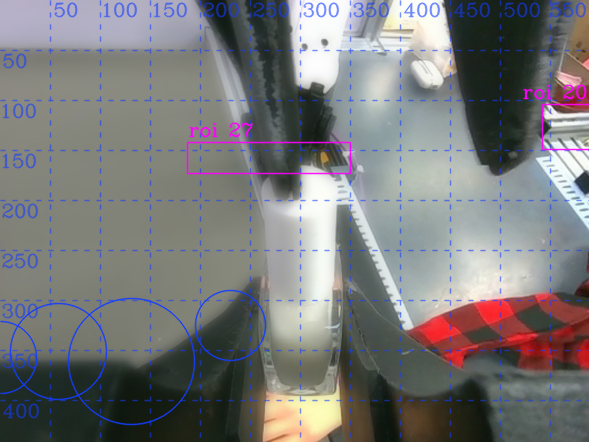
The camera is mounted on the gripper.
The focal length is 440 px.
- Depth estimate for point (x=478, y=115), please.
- 3.4 in
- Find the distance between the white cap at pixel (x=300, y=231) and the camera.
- 3.3 in
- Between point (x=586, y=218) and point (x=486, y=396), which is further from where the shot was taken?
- point (x=586, y=218)
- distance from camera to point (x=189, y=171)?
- 21.4 in
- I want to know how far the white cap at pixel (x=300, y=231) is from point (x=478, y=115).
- 1.7 in
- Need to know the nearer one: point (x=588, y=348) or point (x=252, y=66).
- point (x=252, y=66)
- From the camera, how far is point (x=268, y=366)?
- 4.4 in
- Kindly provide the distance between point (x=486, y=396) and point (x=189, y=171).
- 21.1 in
